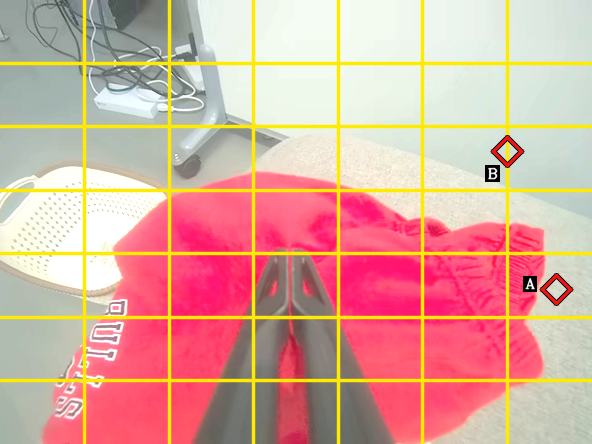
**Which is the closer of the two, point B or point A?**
Point A.

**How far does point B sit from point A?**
0.356 m.

